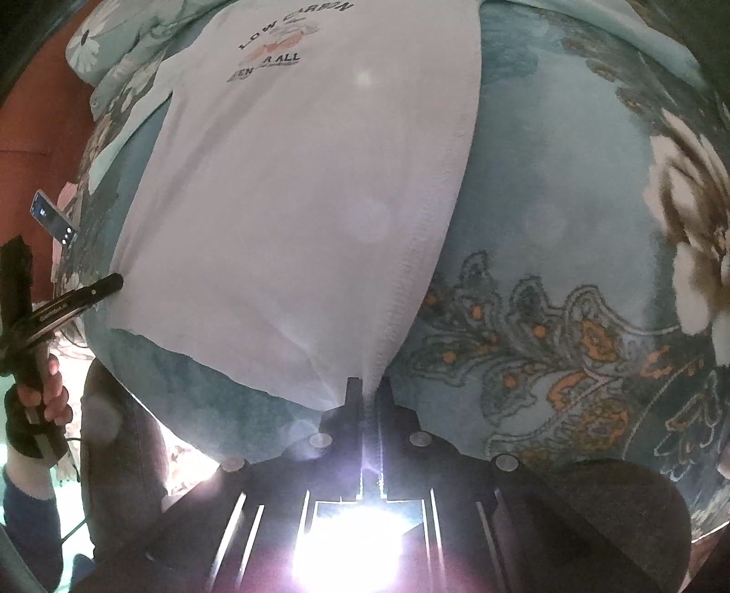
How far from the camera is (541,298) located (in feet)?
0.385

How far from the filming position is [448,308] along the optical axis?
0.134 m

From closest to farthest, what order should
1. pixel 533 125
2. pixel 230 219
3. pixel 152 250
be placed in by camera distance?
pixel 533 125 → pixel 230 219 → pixel 152 250

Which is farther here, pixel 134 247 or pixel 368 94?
pixel 134 247

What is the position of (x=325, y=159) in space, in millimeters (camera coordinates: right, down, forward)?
(-24, -90, 147)

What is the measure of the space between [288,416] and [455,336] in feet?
0.378

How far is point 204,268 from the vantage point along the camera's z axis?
7.16 inches

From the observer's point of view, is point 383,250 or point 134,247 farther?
point 134,247

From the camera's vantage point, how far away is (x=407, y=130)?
0.129 metres

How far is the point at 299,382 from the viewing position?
0.160 meters

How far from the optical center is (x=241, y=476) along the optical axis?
0.202ft

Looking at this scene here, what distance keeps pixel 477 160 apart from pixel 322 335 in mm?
126

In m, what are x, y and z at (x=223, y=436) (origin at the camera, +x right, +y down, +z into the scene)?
(-0.115, 0.102, 0.190)

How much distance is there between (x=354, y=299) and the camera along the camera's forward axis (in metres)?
0.144

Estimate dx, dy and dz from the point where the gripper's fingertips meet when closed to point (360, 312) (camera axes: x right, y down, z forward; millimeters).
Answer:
(-3, -36, 13)

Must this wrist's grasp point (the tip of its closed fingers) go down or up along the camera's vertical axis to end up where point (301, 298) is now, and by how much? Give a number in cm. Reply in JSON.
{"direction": "up", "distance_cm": 4.3}

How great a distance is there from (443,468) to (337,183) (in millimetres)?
145

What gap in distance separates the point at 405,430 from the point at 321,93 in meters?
0.202

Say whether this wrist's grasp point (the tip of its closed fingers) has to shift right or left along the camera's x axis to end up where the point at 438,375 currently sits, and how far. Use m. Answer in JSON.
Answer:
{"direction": "right", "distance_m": 0.037}

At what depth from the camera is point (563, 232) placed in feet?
0.362

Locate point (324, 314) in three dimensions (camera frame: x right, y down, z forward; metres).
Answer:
(-0.022, 0.002, 0.149)

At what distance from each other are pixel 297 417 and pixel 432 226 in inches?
5.38

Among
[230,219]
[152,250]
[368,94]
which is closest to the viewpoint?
[368,94]

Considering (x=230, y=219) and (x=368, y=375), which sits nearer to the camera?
(x=368, y=375)

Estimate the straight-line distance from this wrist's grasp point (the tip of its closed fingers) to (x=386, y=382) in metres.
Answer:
0.010

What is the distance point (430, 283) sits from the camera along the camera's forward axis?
0.136m

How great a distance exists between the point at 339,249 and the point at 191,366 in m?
0.161
